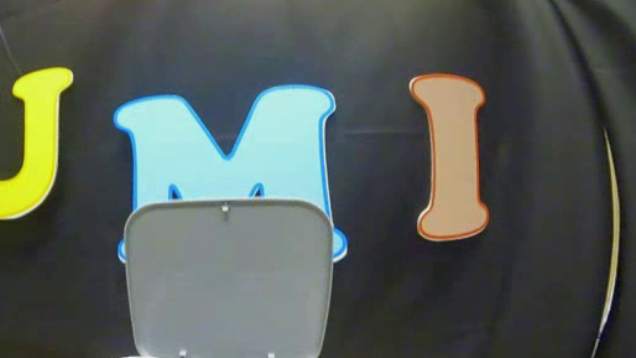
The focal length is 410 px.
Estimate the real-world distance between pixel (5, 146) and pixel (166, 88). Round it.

32 cm

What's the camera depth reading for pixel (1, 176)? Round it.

52 cm

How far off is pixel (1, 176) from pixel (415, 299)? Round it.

75 cm

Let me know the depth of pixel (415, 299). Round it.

62 cm

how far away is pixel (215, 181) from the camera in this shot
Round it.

56 cm

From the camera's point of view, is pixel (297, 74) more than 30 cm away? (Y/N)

Y

